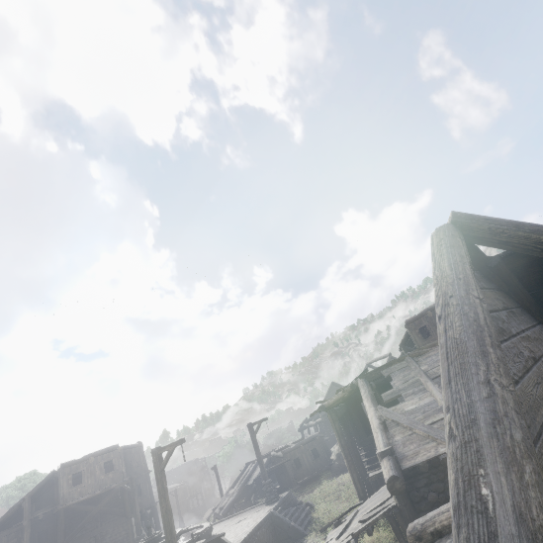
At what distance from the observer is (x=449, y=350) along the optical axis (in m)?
2.46

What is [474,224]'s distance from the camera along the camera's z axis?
4.52 metres

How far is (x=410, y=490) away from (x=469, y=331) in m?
9.87

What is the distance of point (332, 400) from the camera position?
15.9 meters

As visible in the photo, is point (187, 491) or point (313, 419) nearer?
point (313, 419)

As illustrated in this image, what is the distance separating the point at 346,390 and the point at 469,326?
14.5 m

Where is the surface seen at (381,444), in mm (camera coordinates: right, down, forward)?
(3737, 5825, 10735)

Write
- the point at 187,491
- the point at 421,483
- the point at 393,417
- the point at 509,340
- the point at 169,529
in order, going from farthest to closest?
1. the point at 187,491
2. the point at 169,529
3. the point at 393,417
4. the point at 421,483
5. the point at 509,340

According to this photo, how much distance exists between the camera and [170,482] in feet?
233

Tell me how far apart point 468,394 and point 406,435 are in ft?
34.2

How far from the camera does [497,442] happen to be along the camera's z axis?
1672mm

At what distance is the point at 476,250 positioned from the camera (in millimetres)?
4879

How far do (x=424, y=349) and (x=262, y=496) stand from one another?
83.4 ft

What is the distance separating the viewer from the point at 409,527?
15.4 feet

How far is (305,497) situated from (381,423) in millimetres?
18716

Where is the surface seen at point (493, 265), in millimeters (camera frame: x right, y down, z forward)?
(3518, -96, 4853)

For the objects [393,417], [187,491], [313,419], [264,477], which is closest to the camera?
[393,417]

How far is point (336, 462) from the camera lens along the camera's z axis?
29576mm

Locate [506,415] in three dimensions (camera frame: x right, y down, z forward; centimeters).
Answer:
(137, 84, 181)

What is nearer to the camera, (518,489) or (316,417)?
(518,489)

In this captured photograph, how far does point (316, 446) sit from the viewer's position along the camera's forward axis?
33825 mm

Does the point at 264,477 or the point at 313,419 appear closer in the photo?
the point at 264,477

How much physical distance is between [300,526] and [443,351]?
2047cm
